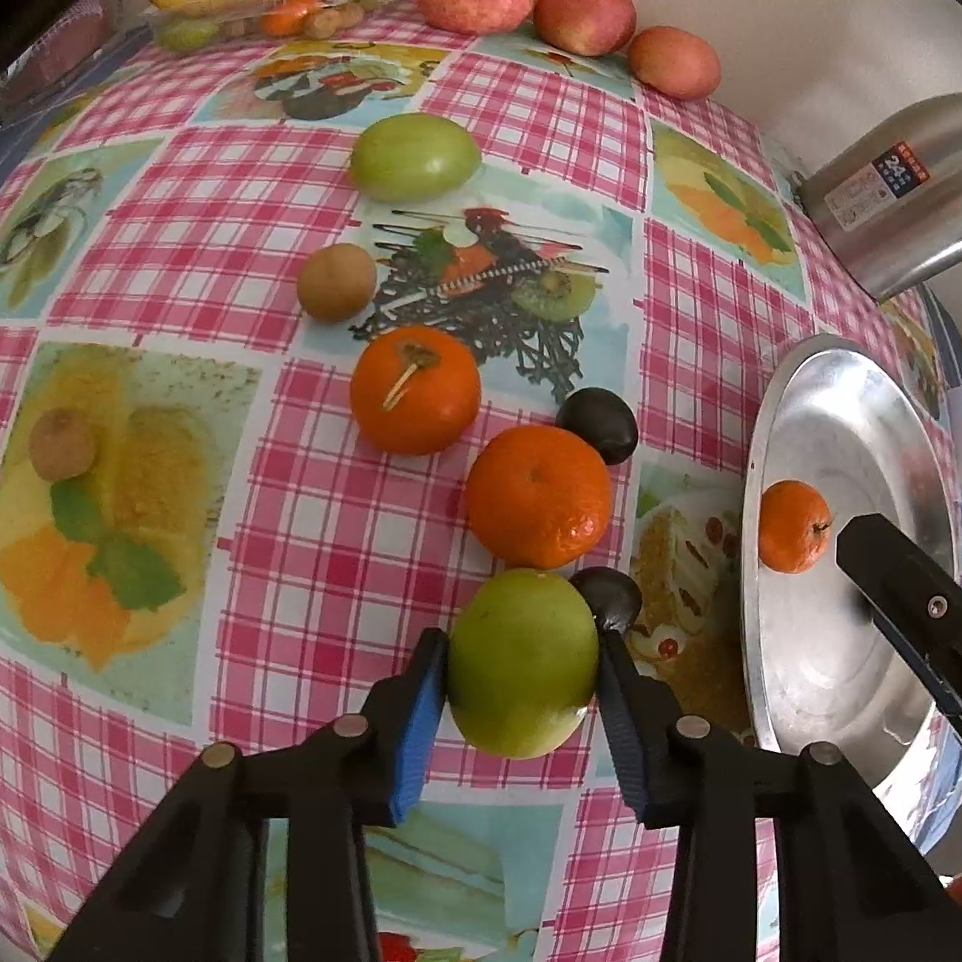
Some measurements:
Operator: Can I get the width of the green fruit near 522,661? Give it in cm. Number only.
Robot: 3.6
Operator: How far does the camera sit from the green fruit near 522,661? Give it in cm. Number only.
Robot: 9.8
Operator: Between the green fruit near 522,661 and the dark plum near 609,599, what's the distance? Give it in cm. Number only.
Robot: 4.0
